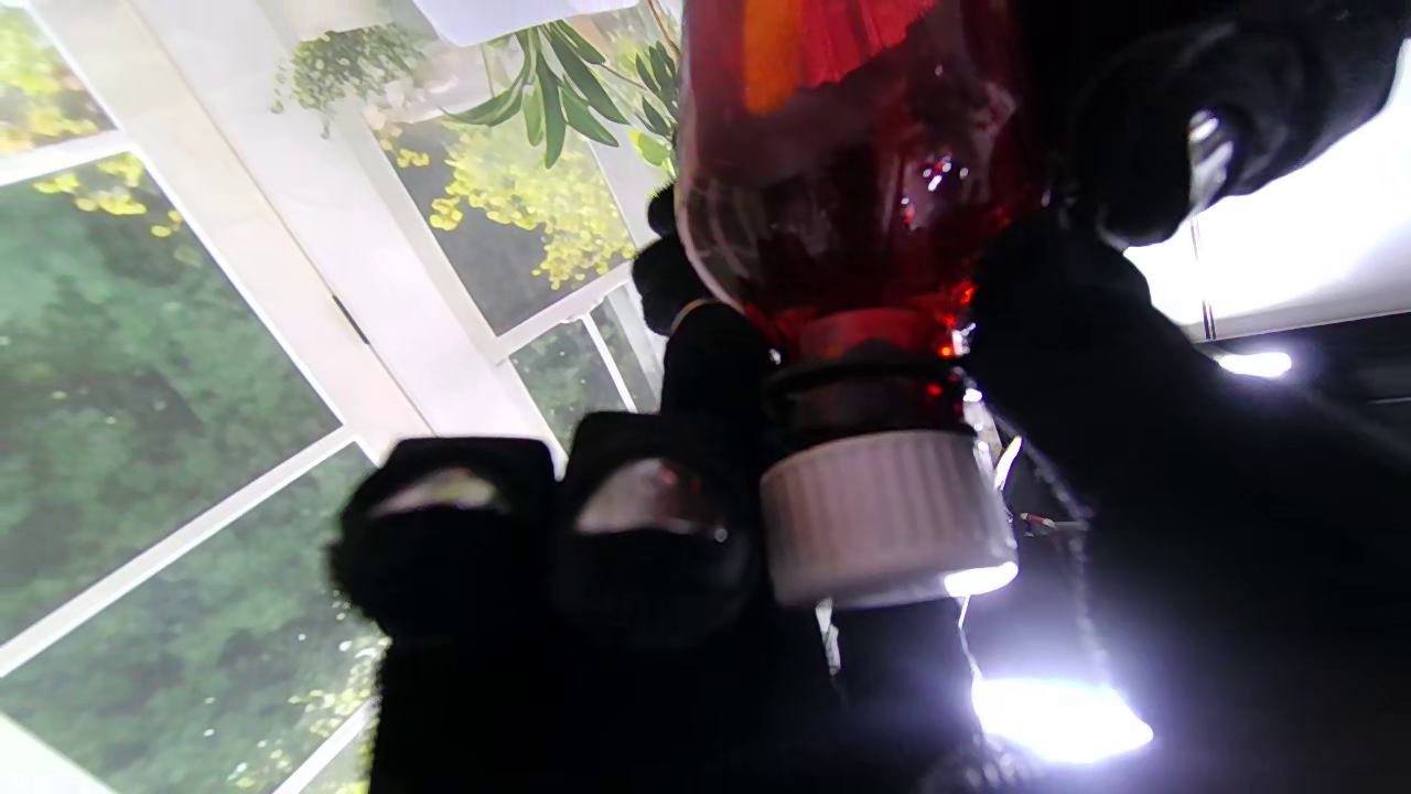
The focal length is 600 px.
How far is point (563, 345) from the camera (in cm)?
56.6
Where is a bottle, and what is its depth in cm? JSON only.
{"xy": [860, 167], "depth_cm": 8.0}
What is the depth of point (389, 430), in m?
0.44
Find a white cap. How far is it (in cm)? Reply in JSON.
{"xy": [884, 511], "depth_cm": 7.3}
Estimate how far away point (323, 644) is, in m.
0.41
